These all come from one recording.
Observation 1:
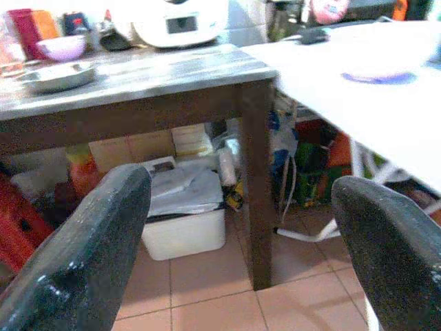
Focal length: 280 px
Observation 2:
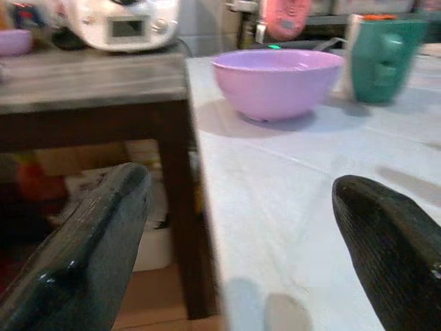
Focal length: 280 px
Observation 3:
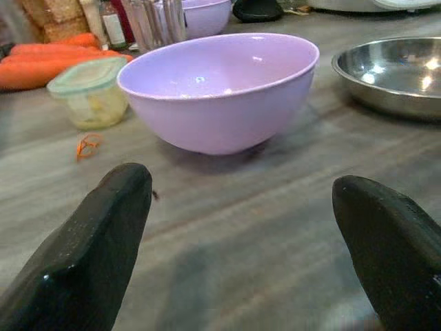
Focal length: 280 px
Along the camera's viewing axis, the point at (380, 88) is 20 cm out.
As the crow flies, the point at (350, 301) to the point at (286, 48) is 18 cm.
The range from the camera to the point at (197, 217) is 16 cm.
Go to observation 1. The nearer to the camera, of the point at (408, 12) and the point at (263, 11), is the point at (408, 12).
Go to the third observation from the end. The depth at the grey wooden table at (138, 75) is 58 cm.
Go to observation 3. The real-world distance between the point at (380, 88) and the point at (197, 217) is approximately 16 cm.
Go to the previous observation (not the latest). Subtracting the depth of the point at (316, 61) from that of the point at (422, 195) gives -15 cm.
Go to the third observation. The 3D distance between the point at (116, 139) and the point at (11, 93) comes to 27 cm.
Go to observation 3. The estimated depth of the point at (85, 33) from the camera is 53 cm.
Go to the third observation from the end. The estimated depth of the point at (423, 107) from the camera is 30 cm.
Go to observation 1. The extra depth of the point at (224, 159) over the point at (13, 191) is 29 cm.
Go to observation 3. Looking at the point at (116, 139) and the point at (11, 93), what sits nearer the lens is the point at (116, 139).
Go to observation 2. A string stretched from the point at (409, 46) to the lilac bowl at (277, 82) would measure 17 cm.
